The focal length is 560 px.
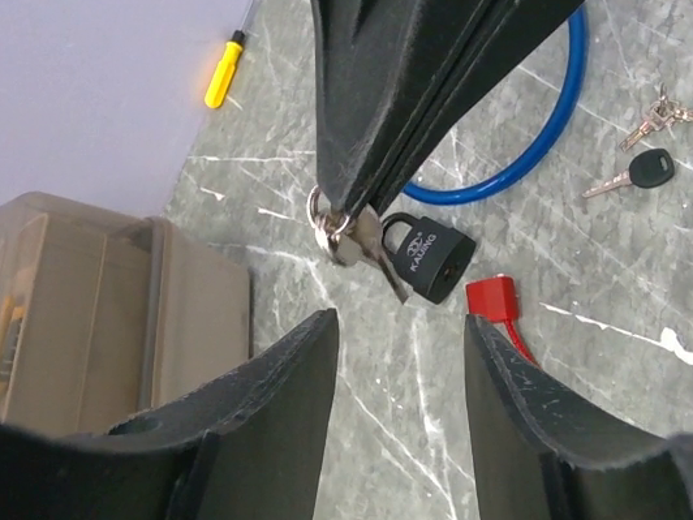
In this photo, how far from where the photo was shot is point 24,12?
22.28 inches

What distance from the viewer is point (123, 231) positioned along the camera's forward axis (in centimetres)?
47.9

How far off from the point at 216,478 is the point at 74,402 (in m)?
0.392

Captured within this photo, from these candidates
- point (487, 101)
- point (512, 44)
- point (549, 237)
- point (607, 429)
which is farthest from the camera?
point (487, 101)

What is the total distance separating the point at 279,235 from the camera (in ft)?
1.877

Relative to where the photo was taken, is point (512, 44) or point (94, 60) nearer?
point (512, 44)

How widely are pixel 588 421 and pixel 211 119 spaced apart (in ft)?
2.259

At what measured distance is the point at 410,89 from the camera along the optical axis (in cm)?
11.2

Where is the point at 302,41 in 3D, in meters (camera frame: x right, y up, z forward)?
(-0.047, 0.246, 0.643)

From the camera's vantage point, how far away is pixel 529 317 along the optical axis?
38.8cm

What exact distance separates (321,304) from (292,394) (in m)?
0.410

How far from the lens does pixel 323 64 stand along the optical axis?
132mm

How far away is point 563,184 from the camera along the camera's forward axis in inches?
15.76

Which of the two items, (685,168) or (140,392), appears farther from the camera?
(140,392)

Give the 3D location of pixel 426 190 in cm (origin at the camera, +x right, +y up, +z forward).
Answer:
(6.9, 5.8, 47.1)

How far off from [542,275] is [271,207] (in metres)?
0.301

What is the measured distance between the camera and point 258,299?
56.4 centimetres

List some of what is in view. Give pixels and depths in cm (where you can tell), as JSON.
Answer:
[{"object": "black padlock", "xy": [435, 254], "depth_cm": 42.0}, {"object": "blue cable", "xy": [549, 138]}, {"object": "keys", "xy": [352, 239], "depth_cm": 13.2}, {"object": "red plug", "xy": [493, 296], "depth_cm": 39.0}, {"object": "black-headed key", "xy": [644, 171], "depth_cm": 36.2}]
